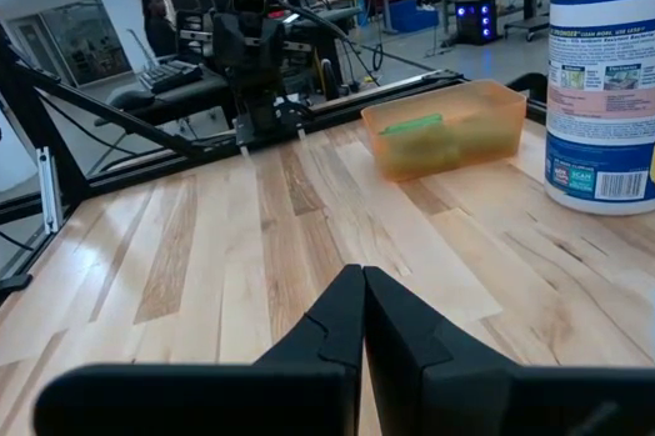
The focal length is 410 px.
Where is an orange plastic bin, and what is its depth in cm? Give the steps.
Pixel: (446, 129)
Edge pixels: (373, 146), (525, 110)
Span in pixels = sqrt((525 - 373)^2 + (146 - 110)^2) = 156 px
Actual span ≈ 18.0 cm
Distance from the camera = focal length * actual span / span in pixels = 410 * 18.0 / 156 = 47.3 cm
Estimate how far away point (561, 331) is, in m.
0.27
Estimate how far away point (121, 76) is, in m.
4.50
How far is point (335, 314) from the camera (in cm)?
7.5
